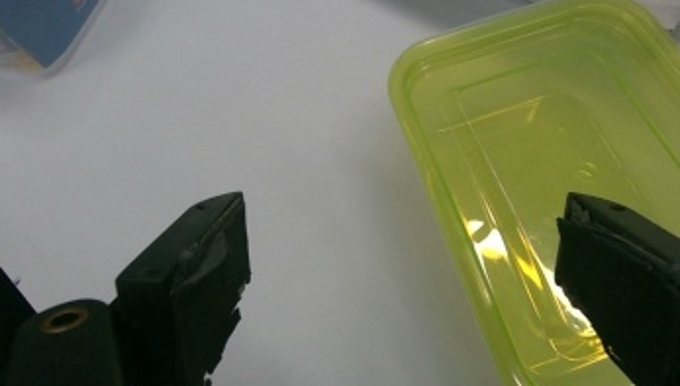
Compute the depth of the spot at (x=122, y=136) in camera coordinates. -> ~0.248 m
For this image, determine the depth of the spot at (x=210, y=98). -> ~0.249 m
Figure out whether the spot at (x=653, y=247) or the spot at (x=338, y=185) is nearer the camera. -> The spot at (x=653, y=247)
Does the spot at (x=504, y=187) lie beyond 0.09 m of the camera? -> Yep
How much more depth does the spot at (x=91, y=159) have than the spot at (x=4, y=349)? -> ~0.041 m
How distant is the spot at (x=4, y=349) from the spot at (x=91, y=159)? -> ~0.100 m
